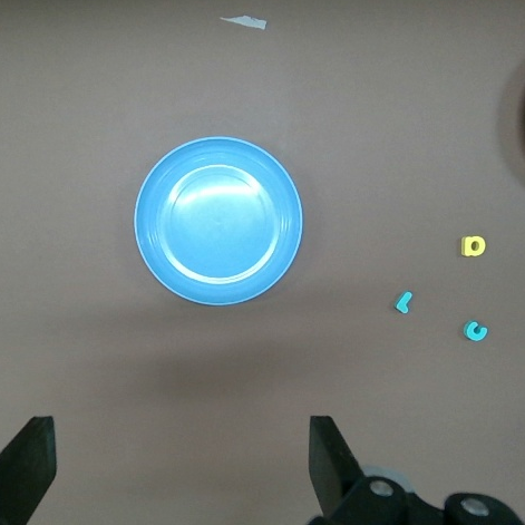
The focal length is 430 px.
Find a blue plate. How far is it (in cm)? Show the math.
Location: (219, 206)
Edge pixels: (135, 221), (302, 221)
Apparent size = 302 - 135 = 167 px
Actual size ≈ 19.8 cm
Depth = focal length · actual size / apparent size = 430 · 19.8 / 167 = 51.0 cm
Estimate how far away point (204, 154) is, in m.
0.513
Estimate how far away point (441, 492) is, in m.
0.559
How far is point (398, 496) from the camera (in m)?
0.101
